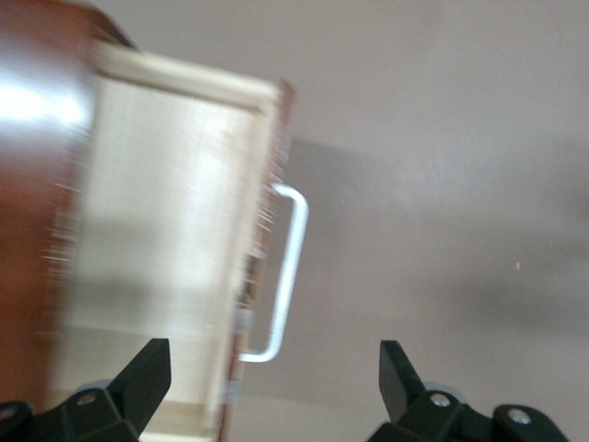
Has pixel <167, 321> got more than 90 cm of space between it and the camera? Write 1 for yes and 0 for no.
Answer: 0
At what distance from the camera does pixel <116, 395> appear (centimetres)?
Answer: 11.4
Distance from pixel <274, 246> to pixel <366, 155> (centimetres)?
Answer: 17.6
farther from camera: pixel <255, 69> or pixel <74, 102>?
Answer: pixel <255, 69>
i need the depth for pixel <450, 294>
Answer in centimetres.
Answer: 51.3
Could you estimate how far pixel <366, 155> is from the camera (centimetres)?
Answer: 48.6
Pixel <74, 102> from pixel <450, 294>, distance (centimetres)?
Answer: 49.8
What distance separates pixel <274, 246> from the camera (centimetres)?
Answer: 48.3
